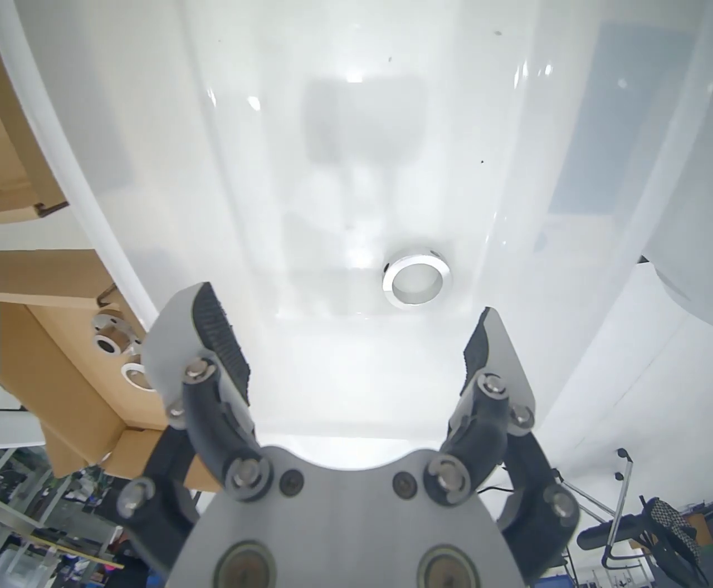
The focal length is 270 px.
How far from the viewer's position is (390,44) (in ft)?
0.416

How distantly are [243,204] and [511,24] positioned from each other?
17.9 centimetres

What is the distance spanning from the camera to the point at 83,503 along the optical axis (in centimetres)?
265.1

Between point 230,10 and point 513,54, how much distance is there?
0.145 m

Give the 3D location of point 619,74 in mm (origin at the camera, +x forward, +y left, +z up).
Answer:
(121, -144, 119)

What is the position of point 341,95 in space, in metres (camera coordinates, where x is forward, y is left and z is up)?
(0.141, 0.004, 0.111)

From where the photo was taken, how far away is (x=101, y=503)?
246.3 cm

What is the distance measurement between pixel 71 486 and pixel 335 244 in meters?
4.617

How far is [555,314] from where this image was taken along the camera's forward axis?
0.214 metres

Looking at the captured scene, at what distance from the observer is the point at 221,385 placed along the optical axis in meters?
0.077

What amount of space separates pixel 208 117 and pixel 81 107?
0.086 m

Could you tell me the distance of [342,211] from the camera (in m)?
0.179

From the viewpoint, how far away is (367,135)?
0.497 feet

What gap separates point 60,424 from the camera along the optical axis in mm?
309

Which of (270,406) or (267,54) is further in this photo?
(270,406)

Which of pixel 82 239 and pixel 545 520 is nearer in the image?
pixel 545 520

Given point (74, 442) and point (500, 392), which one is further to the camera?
point (74, 442)

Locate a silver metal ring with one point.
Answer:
(416, 278)
